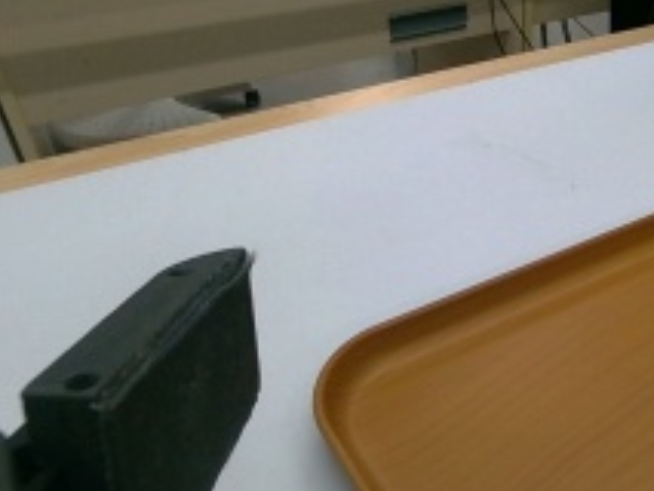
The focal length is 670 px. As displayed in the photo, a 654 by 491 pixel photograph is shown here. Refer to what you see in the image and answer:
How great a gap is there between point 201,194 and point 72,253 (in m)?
0.07

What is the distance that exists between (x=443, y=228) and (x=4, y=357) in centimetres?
17.9

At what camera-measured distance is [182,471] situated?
0.08 meters

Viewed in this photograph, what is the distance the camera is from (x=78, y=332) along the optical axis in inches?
10.78

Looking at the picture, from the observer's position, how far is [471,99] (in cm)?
44.1

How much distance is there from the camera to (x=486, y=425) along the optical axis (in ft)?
0.65

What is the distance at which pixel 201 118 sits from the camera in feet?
6.26

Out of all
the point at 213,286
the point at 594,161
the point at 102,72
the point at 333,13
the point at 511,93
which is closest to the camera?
the point at 213,286

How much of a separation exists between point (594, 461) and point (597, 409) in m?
0.02

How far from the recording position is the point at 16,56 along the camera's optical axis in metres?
1.30

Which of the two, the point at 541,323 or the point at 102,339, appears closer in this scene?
the point at 102,339

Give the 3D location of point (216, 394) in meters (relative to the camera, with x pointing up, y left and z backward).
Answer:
(-0.018, 0.013, -0.086)

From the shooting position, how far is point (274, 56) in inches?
57.36

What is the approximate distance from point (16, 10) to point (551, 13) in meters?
1.17

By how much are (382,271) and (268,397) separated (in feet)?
0.26

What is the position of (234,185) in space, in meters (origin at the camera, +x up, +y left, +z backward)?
(0.032, 0.047, -0.369)

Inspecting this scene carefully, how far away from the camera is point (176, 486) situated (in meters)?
0.08

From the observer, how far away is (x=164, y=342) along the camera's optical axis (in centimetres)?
7.6

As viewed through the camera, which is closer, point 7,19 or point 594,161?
point 594,161

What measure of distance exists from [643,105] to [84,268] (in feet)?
1.10

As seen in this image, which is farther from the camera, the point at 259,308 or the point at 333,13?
the point at 333,13

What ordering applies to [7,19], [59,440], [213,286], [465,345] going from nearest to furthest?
[59,440] → [213,286] → [465,345] → [7,19]

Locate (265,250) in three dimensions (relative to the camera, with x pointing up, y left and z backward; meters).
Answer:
(-0.002, 0.025, -0.307)
